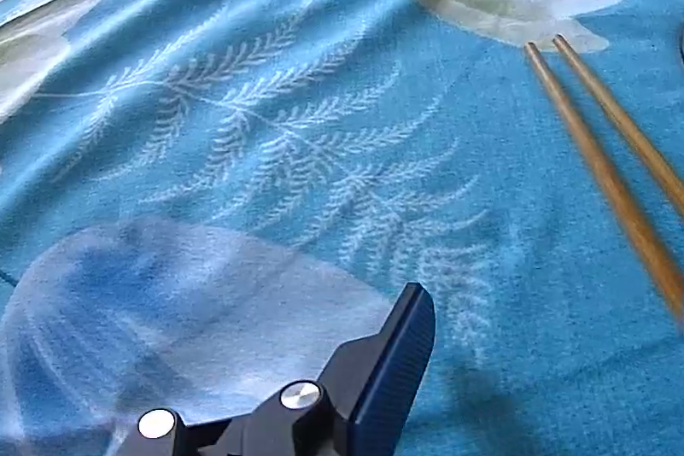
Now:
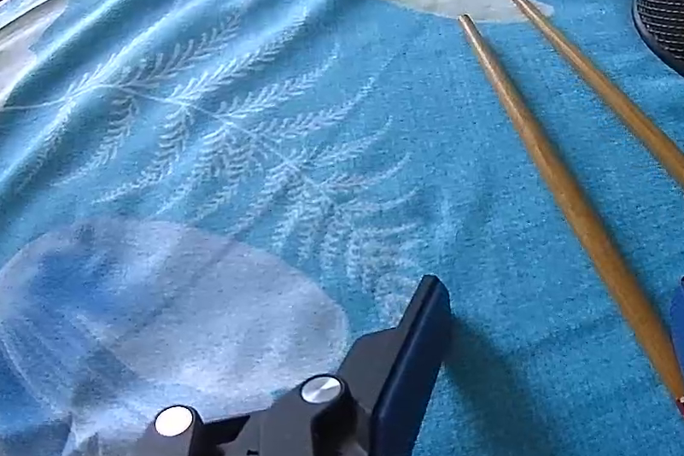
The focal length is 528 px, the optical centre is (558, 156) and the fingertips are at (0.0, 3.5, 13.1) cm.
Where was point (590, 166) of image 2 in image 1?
[650, 197]
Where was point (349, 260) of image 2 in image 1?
[420, 277]
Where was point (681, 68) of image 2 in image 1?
out of view
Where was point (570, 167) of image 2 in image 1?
[633, 197]
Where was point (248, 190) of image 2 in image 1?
[311, 201]
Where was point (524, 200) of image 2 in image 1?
[589, 227]
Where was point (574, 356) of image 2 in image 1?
[637, 374]
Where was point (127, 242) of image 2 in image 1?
[180, 245]
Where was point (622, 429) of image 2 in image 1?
[680, 442]
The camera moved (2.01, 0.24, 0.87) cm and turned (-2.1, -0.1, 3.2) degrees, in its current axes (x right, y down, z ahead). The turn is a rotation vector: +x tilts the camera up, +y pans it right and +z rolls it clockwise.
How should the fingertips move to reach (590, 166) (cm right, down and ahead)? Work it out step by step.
In image 1: (650, 197)
Lens distortion: small
Corrected for the turn = (650, 197) rotated by (2.1, 0.1, -3.2) degrees = (652, 172)
Shift in x = 652 - 590 = 62 px
Pixels from centre = 652 - 558 = 94 px
Depth = (focal length · move right - pixels from centre · move ahead) / shift = (528 · 2.01 - 94 · 0.87) / 62 = (1061.28 - 81.78) / 62 = 979.5 / 62 = 15.8 cm
Right of the camera = (x - centre x) · depth / focal length = (590 - 558) · 15.8 / 528 = 1.0 cm
Down from the camera = (y - centre y) · depth / focal length = (166 - 156) · 15.8 / 528 = 0.3 cm
From the fingertips = (right, down, depth) - fingertips = (1.0, 0.3, 15.8) - (0.0, 3.5, 13.1) = (1.0, -3.2, 2.7) cm
Would the fingertips close on that exact spot? no
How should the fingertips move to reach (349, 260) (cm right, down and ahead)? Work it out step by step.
In image 1: (420, 277)
Lens distortion: too large to triangulate
Estimated depth ≈ 13.0 cm
Right of the camera ≈ -5.5 cm
Down from the camera ≈ 2.7 cm
From the fingertips = (right, down, depth) - fingertips = (-5.5, 2.7, 13.0) - (0.0, 3.5, 13.1) = (-5.5, -0.8, -0.1) cm
Would the fingertips close on that exact spot? no
